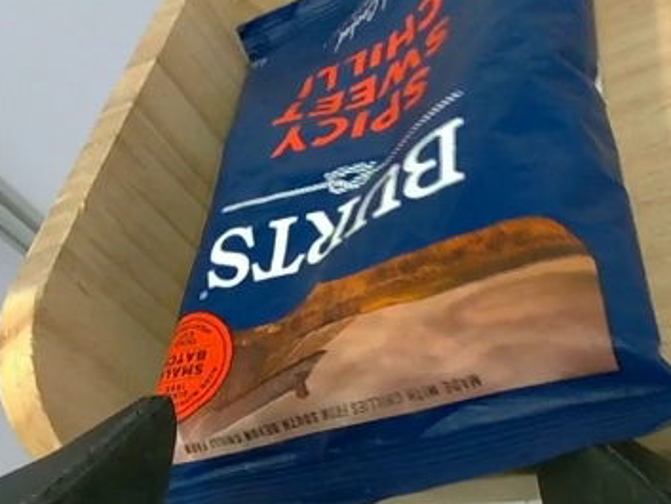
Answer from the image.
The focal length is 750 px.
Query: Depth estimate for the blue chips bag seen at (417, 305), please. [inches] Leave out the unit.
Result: 5.2
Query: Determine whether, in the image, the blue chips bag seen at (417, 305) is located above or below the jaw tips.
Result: above
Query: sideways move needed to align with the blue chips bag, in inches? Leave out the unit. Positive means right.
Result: +0.5
